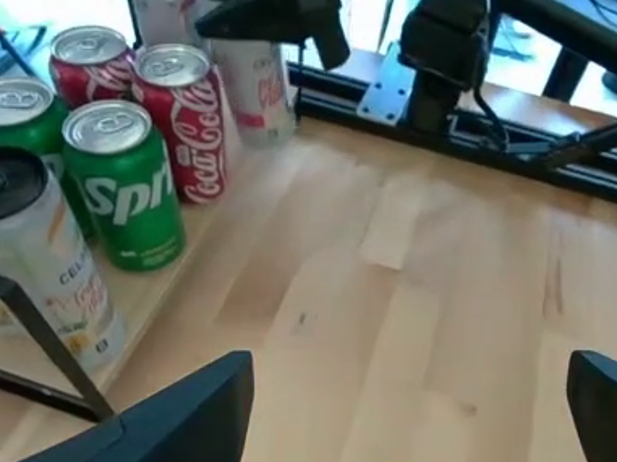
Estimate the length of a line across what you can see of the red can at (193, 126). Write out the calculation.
Physical size ≈ 12.6 cm
Edge pixels: (157, 45), (223, 190)
Size in pixels = √((223 − 157)² + (190 − 45)²) = 159 px
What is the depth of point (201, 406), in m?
0.079
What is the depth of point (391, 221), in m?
0.550
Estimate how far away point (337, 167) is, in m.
0.591
